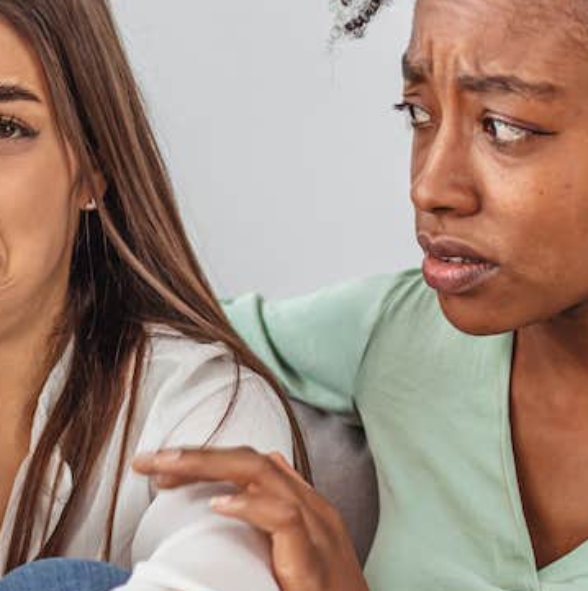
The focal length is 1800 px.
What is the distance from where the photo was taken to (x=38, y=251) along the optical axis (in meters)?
1.30

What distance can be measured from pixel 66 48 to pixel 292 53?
0.60 metres

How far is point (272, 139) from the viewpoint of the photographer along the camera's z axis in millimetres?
1913

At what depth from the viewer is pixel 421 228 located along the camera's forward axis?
1.23 m

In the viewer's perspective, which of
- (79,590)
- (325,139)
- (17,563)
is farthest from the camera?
(325,139)

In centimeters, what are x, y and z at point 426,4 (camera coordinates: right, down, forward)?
(9, -20, 123)

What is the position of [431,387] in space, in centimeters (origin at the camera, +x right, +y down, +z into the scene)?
(11, 7, 141)

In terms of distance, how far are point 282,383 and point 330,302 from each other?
0.08 metres

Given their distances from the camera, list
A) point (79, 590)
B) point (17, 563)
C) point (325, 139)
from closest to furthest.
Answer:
point (79, 590), point (17, 563), point (325, 139)

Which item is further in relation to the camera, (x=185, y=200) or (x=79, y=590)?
(x=185, y=200)

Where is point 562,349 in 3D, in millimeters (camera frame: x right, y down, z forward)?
(199, 40, 1350)

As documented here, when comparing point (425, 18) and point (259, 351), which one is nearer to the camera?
point (425, 18)

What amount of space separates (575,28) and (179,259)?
388mm

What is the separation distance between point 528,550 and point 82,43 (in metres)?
0.50

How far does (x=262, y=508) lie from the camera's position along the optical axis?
1126 millimetres

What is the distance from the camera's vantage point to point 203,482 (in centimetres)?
120

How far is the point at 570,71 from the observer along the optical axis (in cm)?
117

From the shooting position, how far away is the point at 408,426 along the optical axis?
1.41 metres

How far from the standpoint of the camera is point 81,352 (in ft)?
4.53

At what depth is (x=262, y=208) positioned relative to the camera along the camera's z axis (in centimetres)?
192

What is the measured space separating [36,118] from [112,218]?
12 centimetres

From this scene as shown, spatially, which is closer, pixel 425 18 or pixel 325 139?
pixel 425 18

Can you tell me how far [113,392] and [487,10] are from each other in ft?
1.32
